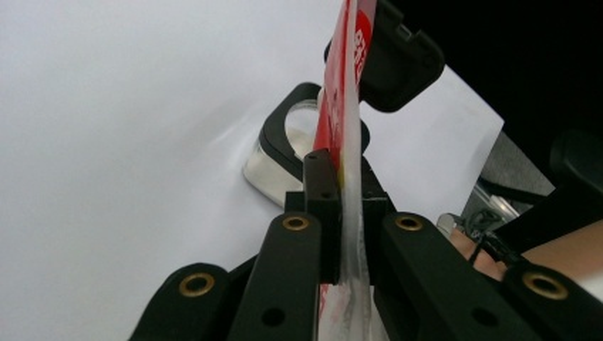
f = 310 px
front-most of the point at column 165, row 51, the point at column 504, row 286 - The point at column 504, row 286
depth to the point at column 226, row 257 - 257 millimetres
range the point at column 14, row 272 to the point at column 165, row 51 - 217 millimetres
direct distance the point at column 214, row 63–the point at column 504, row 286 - 318 millimetres
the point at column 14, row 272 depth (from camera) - 205 millimetres
